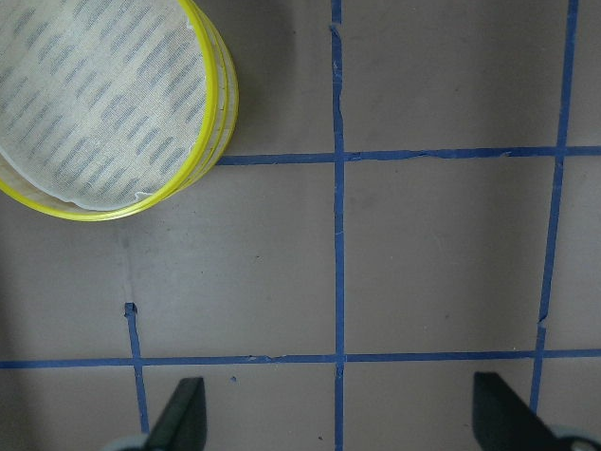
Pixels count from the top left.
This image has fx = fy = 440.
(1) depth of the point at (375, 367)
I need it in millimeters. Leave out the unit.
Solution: 525
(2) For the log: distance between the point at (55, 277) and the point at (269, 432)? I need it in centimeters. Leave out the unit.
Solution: 31.8
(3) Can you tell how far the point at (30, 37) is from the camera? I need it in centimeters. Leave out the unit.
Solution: 36.5
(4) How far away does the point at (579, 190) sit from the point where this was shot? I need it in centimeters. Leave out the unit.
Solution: 46.9
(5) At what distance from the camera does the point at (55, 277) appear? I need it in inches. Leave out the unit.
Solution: 20.2
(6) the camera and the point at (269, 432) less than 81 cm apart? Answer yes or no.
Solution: yes
